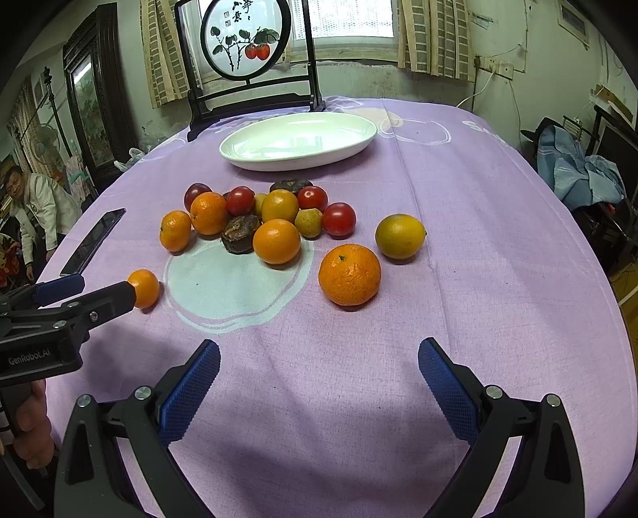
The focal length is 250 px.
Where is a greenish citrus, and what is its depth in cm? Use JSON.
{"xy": [400, 235], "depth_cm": 17.8}
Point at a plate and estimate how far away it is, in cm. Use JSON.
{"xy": [359, 142], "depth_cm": 28.1}
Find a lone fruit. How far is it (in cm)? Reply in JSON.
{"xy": [146, 287], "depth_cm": 17.4}
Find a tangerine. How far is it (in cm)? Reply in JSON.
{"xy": [350, 274], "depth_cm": 15.5}
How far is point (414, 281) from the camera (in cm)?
18.1
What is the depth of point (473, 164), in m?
0.295
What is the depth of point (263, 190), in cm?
28.8
